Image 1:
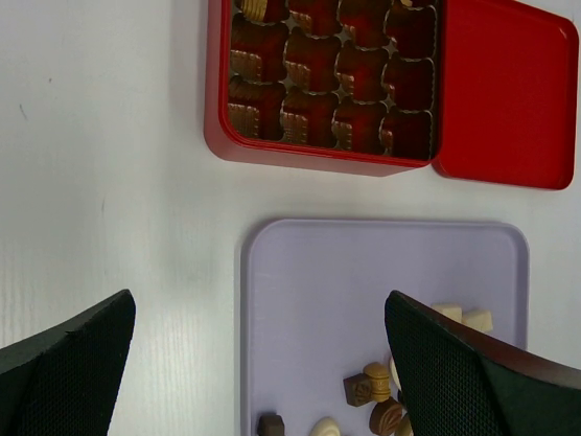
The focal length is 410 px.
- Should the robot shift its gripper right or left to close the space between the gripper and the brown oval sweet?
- Right.
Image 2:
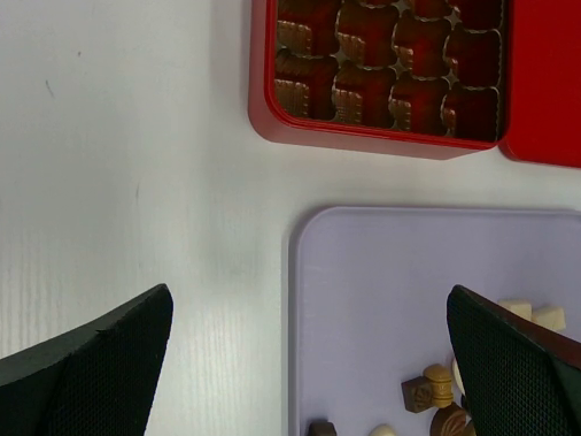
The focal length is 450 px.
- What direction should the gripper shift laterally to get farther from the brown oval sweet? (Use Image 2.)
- Left.
